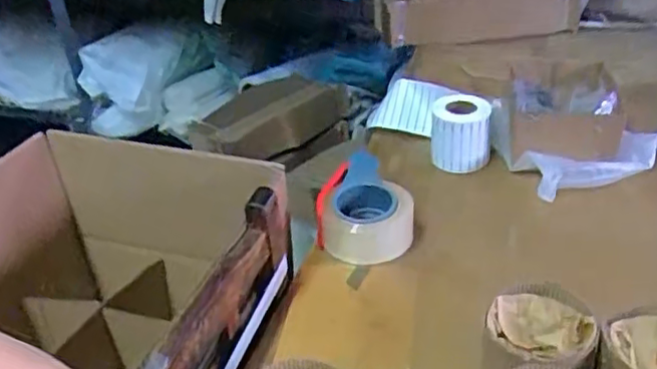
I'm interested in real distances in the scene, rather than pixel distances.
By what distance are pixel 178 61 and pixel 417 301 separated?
1493mm

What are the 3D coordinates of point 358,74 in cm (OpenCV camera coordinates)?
(8.4, -29.8, 179.9)

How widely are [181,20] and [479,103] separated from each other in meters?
1.272

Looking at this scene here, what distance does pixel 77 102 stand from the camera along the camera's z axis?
7.110 feet

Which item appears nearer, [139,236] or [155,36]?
[139,236]

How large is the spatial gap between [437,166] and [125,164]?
0.423 metres

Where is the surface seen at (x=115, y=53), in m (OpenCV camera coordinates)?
(-0.636, -0.391, 2.028)

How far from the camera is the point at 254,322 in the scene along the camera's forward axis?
728 millimetres

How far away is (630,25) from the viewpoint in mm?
1257

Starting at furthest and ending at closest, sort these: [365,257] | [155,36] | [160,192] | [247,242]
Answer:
[155,36]
[160,192]
[365,257]
[247,242]

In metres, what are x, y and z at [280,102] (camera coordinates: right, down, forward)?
(-0.131, -0.225, 1.836)

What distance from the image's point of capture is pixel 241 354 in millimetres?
717

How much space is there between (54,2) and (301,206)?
1084 mm

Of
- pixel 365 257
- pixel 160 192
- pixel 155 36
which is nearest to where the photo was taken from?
pixel 365 257

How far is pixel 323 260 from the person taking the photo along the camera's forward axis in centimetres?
79.5

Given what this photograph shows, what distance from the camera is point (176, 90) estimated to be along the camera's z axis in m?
2.036

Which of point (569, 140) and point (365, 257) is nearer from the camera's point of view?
point (365, 257)

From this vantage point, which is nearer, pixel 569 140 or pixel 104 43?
pixel 569 140

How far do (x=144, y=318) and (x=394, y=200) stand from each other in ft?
1.148

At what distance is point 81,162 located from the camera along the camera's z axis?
89.7 centimetres

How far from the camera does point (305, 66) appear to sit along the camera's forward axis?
188.9 centimetres

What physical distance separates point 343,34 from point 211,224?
3.166 feet

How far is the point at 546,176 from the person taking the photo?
85.8 centimetres
